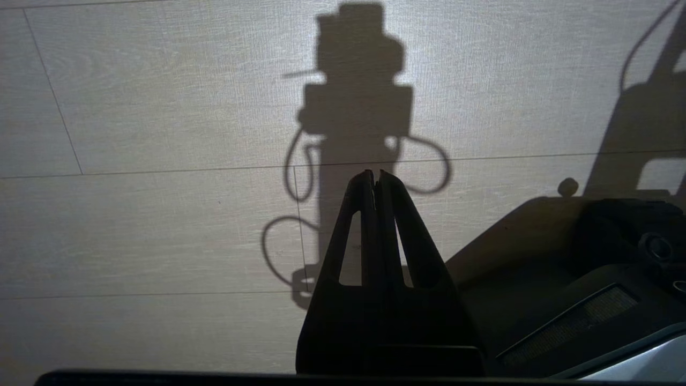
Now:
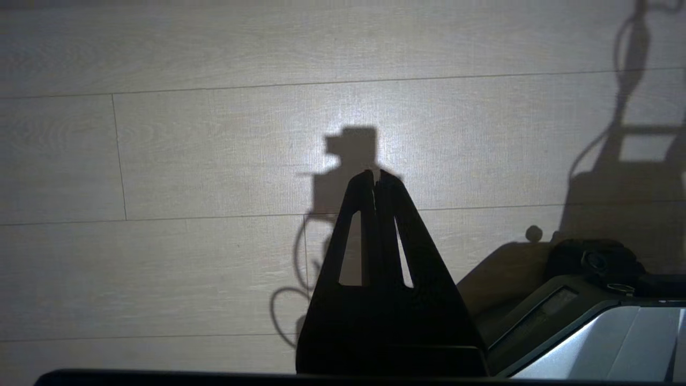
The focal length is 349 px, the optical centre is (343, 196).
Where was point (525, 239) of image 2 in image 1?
[556, 193]
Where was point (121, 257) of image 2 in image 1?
[87, 216]
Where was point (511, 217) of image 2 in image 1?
[544, 168]
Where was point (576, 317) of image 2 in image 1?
[637, 338]
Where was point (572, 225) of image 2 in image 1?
[614, 176]
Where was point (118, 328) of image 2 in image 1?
[100, 287]
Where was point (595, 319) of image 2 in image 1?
[662, 345]
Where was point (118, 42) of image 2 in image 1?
out of view
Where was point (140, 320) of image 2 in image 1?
[122, 280]
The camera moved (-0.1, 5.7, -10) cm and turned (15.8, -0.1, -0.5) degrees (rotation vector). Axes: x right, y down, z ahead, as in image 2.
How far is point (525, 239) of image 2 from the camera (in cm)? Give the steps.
Same point in image 1: (556, 193)
Lens distortion: small
With the camera's turn undone = (556, 193) rotated by (-15.8, 0.1, 0.5) degrees = (564, 294)
Shift in y = 294 - 239 = 55 px
Pixels from centre = 294 - 196 = 98 px
Depth = (focal length * move down - pixels from centre * move ahead) / shift = (349 * 5.7 - 98 * (-10)) / 55 = (1989.3 - (-980)) / 55 = 2969.3 / 55 = 54.0 cm
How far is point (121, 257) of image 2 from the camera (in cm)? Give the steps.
Same point in image 1: (87, 216)
Lens distortion: small
With the camera's turn undone = (87, 216) rotated by (-15.8, 0.1, 0.5) degrees = (73, 314)
Shift in y = 314 - 257 = 57 px
Pixels from centre = 314 - 196 = 118 px
Depth = (focal length * move down - pixels from centre * move ahead) / shift = (349 * 5.7 - 118 * (-10)) / 57 = (1989.3 - (-1180)) / 57 = 3169.3 / 57 = 55.6 cm
